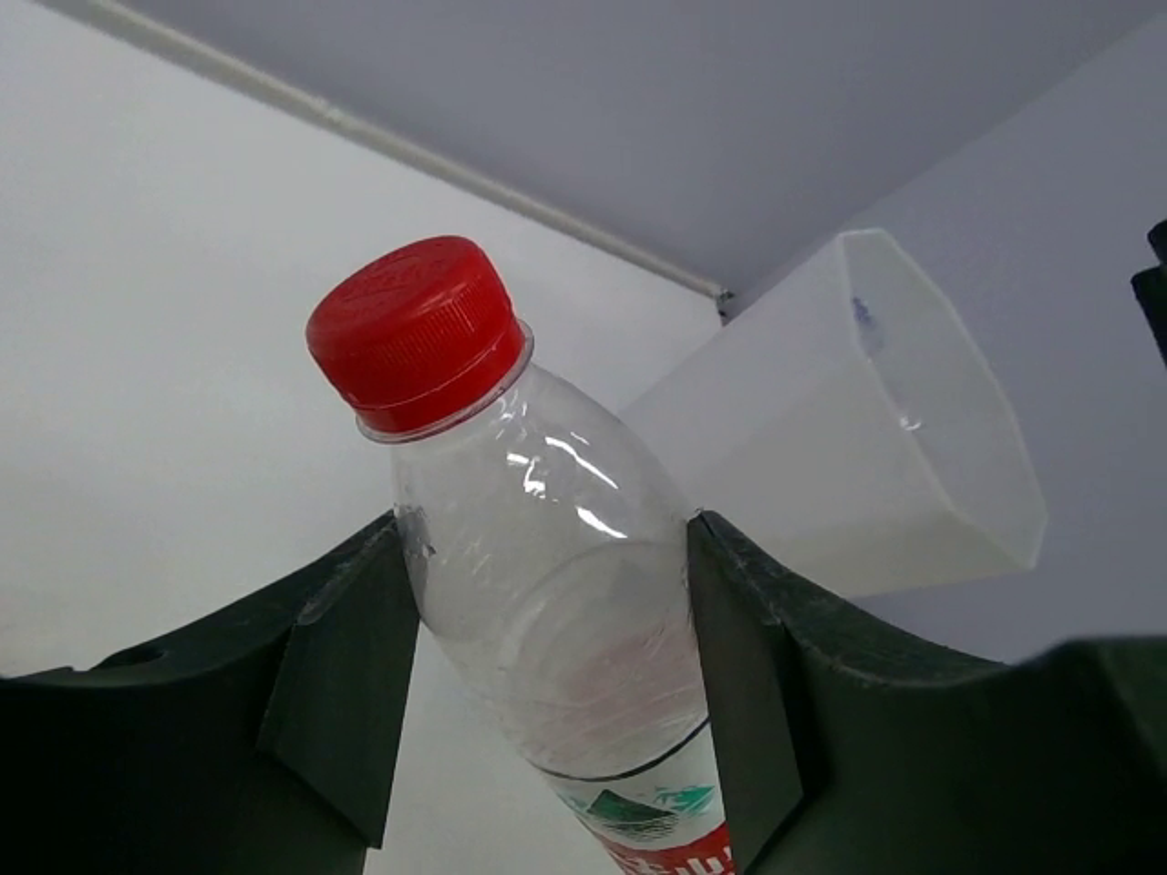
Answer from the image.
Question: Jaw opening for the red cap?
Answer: 3.1 centimetres

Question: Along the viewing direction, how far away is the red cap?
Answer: 10.8 centimetres

